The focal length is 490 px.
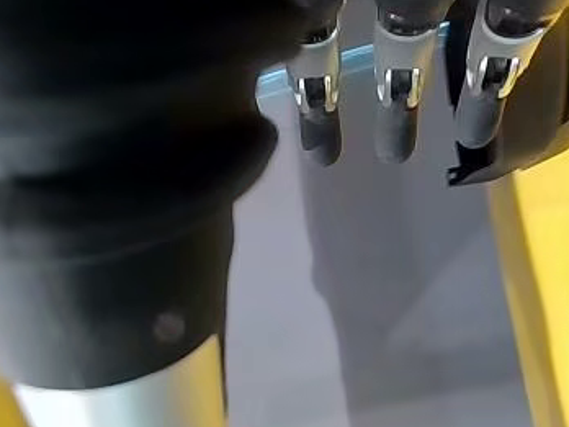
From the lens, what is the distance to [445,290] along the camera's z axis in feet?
2.814

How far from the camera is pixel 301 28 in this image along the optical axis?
0.067 m

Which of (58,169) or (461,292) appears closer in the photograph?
(58,169)

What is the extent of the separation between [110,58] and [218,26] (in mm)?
11

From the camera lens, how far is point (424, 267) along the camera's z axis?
2.839 feet

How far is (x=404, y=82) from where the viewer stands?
0.544 ft

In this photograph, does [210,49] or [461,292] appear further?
[461,292]

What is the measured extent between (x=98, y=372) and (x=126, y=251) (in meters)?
0.023

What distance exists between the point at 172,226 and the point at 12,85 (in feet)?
0.068

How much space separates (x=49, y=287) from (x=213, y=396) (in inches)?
1.56

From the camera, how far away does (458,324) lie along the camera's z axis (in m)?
0.856

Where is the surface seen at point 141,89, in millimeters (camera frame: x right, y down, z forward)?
(-14, -13, 54)

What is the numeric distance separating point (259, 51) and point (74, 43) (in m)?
0.018

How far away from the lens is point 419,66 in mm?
162

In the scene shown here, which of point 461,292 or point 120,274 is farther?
point 461,292

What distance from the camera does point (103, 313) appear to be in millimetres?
66

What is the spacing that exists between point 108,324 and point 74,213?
1.8 centimetres

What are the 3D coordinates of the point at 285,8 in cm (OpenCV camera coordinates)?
(0.0, -2.3, 5.7)

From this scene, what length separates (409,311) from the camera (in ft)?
2.885

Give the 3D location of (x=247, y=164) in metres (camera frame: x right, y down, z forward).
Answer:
(-0.005, -0.007, 0.069)

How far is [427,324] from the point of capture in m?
0.872
